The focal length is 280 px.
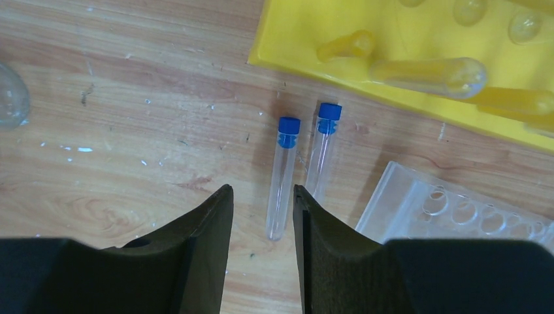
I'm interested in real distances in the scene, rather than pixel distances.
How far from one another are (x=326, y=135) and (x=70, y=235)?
19.1 centimetres

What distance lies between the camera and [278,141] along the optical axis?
16.9 centimetres

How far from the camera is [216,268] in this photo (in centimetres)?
10.5

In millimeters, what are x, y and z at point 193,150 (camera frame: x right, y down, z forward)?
(-51, -3, 179)

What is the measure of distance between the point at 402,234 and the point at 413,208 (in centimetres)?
2.1

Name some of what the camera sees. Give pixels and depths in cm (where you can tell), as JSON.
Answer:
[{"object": "clear rack", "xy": [450, 209]}, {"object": "yellow rack", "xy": [419, 39], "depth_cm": 14.6}]

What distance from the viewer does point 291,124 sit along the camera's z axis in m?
0.17

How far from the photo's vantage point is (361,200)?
19.0 cm

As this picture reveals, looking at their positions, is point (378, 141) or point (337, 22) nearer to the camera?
point (337, 22)

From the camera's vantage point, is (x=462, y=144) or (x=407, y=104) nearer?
(x=407, y=104)

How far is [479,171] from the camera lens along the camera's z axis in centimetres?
18.3

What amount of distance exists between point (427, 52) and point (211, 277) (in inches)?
5.92

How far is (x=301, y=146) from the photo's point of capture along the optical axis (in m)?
0.18

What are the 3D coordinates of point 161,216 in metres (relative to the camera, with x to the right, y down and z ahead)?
(-0.078, 0.042, 0.193)

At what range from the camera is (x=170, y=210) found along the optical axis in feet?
0.63

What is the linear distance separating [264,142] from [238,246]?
0.260 ft

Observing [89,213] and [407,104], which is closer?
[407,104]

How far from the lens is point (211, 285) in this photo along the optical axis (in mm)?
97
